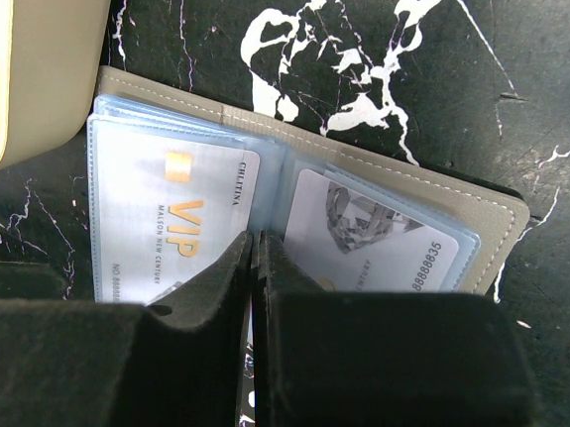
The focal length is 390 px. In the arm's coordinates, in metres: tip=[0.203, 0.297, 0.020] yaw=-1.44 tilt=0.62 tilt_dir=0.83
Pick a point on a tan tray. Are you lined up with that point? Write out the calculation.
Tan tray: at (33, 8)
Where the gripper would land if it went straight down: (260, 230)
Error right in the image ≈ -0.049 m
Error up in the image ≈ 0.079 m
Image right, in the arm's axes = (cos(yaw), sin(yaw)) = (cos(-1.44), sin(-1.44)) = (0.130, -0.991)
Image up, in the arm's axes = (-sin(yaw), cos(yaw)) = (0.991, 0.130)
Move = error right × image right + error up × image up = -0.049 × (0.130, -0.991) + 0.079 × (0.991, 0.130) = (0.072, 0.059) m
Target = tip + move = (0.203, 0.297) + (0.072, 0.059) = (0.275, 0.356) m
Distance to move = √(0.072² + 0.059²) = 0.093 m
Lined up (within 0.02 m)? 0.093 ≥ 0.02, so no
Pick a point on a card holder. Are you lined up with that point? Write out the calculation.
Card holder: at (483, 218)
Where the gripper would land if it went straight down: (260, 230)
Error right in the image ≈ 0.075 m
Error up in the image ≈ 0.022 m
Image right, in the arm's axes = (cos(yaw), sin(yaw)) = (cos(-1.44), sin(-1.44)) = (0.130, -0.991)
Image up, in the arm's axes = (-sin(yaw), cos(yaw)) = (0.991, 0.130)
Move = error right × image right + error up × image up = 0.075 × (0.130, -0.991) + 0.022 × (0.991, 0.130) = (0.032, -0.071) m
Target = tip + move = (0.203, 0.297) + (0.032, -0.071) = (0.235, 0.226) m
Distance to move = √(0.032² + (-0.071)²) = 0.078 m
Lined up (within 0.02 m)? 0.078 ≥ 0.02, so no
